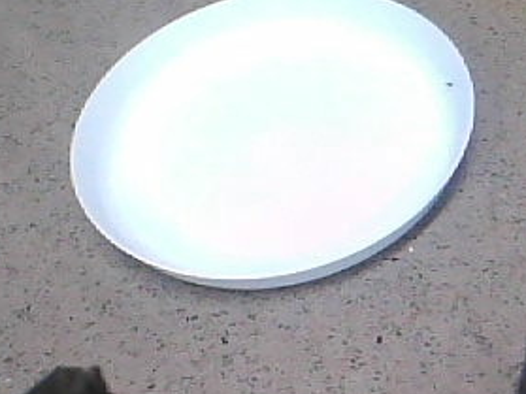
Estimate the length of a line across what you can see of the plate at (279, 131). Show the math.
True span: about 17.9 cm
Edges: (74, 137), (468, 137)
Span in pixels = 468 - 74 = 394 px
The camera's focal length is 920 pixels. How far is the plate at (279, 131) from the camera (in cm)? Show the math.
Depth = focal length * true span / span in pixels = 920 * 17.9 / 394 = 41.8 cm
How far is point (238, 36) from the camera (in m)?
0.47
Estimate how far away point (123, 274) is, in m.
0.39
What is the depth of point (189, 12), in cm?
50.6
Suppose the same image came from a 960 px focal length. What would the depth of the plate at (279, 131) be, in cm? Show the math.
Depth = focal length * true span / span in pixels = 960 * 17.9 / 394 = 43.6 cm
